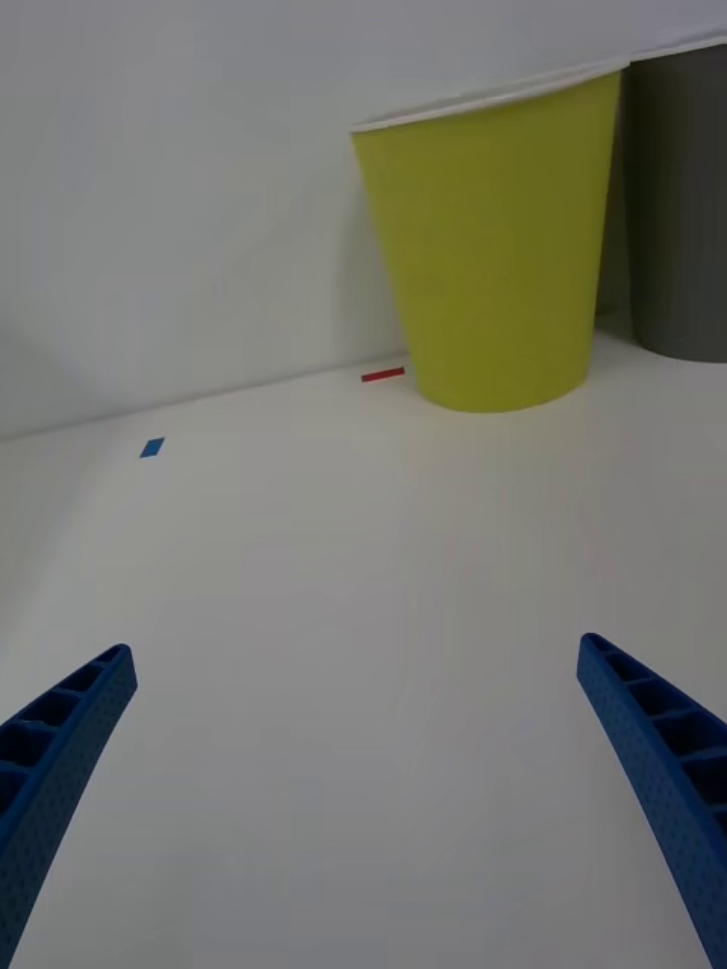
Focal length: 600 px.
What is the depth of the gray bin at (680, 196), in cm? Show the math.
Actual size ≈ 22.2 cm
Edges: (673, 56), (673, 356)
Apparent size = 356 - 56 = 300 px
Depth = focal length * actual size / apparent size = 600 * 22.2 / 300 = 44.4 cm
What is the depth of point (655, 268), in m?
0.493
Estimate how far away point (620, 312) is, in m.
0.630
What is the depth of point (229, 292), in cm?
61.7
